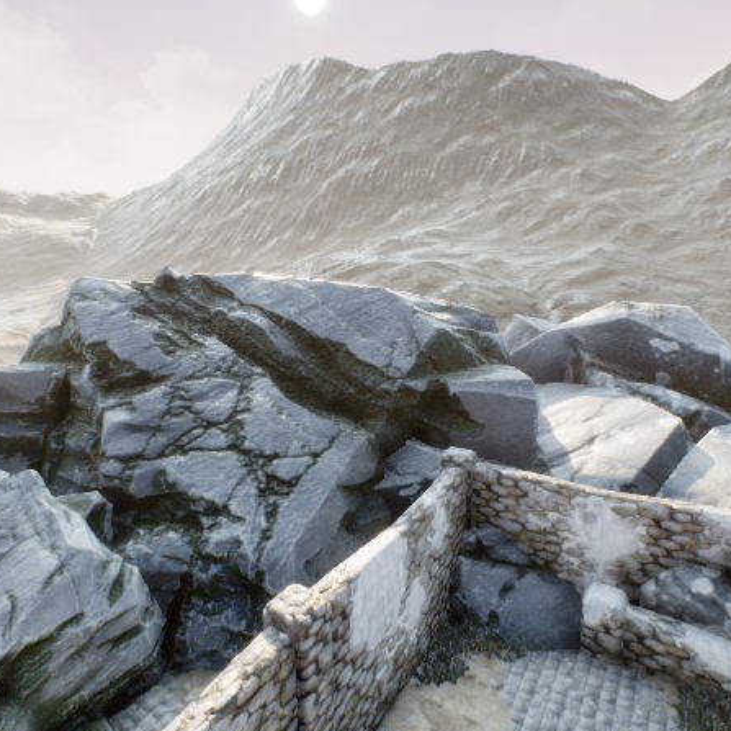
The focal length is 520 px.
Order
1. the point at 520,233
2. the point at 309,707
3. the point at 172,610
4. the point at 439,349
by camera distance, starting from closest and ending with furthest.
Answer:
1. the point at 309,707
2. the point at 172,610
3. the point at 439,349
4. the point at 520,233

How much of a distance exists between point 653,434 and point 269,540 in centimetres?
1021

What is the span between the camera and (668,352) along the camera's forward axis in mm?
18229

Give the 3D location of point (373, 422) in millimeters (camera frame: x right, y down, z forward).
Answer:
(196, 1465, 14082)

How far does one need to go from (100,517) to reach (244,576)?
364 centimetres

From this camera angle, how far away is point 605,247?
48.6m

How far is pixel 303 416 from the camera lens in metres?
13.0

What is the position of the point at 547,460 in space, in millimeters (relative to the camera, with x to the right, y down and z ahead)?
(4767, 2439, 14291)

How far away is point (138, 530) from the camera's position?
11.4m

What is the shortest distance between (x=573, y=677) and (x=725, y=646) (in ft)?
8.61

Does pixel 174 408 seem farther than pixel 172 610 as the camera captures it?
Yes

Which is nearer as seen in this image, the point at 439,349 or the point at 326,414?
the point at 326,414

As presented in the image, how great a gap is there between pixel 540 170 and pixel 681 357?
206ft

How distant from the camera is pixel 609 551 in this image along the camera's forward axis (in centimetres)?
1112

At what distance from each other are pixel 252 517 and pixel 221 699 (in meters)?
4.88

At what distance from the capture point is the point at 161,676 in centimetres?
1020

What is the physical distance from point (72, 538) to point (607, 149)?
8383 centimetres

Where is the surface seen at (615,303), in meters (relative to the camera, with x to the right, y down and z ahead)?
(9.41, -2.42, 20.03)

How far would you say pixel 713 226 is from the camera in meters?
50.7

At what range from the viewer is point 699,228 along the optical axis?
169ft

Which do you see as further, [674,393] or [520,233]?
[520,233]

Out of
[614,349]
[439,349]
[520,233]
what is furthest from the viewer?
[520,233]

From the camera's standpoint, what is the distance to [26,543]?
30.1 feet
